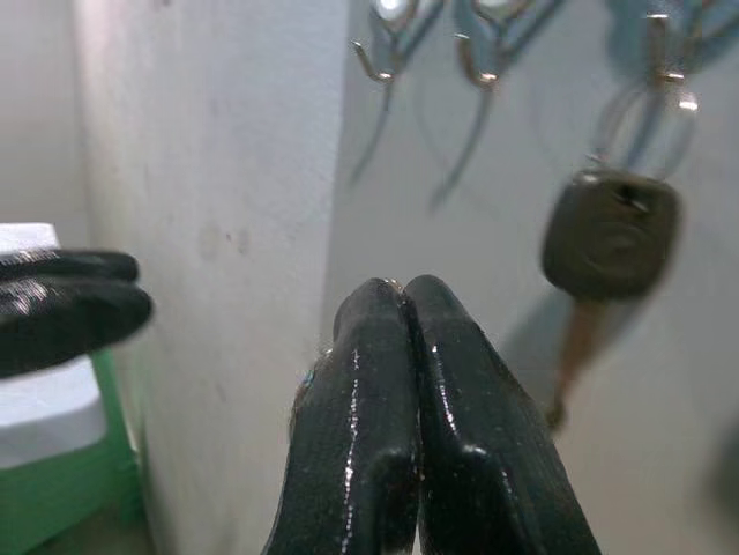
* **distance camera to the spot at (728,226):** 11 centimetres
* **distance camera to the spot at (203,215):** 50 centimetres
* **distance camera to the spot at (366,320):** 8 centimetres
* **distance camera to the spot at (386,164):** 22 centimetres
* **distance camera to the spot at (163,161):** 63 centimetres
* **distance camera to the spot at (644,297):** 12 centimetres
